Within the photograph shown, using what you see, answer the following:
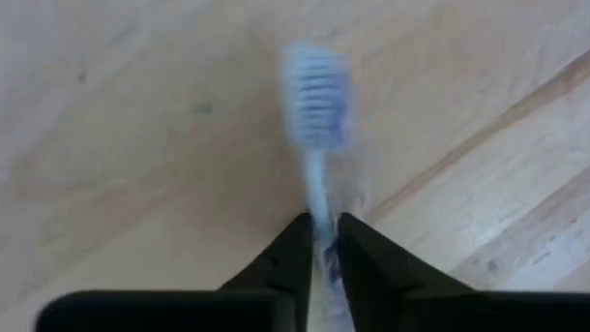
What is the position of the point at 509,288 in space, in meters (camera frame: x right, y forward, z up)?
(0.095, 0.138, -0.055)

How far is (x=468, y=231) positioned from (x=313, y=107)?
82 mm

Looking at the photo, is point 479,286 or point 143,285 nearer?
point 143,285

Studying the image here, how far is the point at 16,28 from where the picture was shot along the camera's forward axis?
7.6cm

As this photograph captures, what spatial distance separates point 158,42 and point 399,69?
7.4 cm

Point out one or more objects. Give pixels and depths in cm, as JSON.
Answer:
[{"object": "white toothbrush", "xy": [313, 98], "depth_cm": 9.7}]

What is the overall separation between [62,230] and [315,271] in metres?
0.079

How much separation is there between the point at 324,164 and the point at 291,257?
40 mm

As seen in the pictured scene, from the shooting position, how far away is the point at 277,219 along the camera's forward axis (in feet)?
0.341

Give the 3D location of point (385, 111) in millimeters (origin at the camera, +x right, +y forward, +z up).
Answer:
(30, 105, 18)

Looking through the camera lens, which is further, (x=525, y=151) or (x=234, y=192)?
(x=525, y=151)

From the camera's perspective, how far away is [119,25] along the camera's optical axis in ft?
0.267

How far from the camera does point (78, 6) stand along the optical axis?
78 millimetres

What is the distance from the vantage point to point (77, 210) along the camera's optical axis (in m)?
0.089

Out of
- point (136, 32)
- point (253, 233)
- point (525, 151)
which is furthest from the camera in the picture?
point (525, 151)

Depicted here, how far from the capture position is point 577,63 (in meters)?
0.120

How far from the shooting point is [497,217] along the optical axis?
0.127 meters

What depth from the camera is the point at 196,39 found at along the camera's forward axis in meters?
0.087
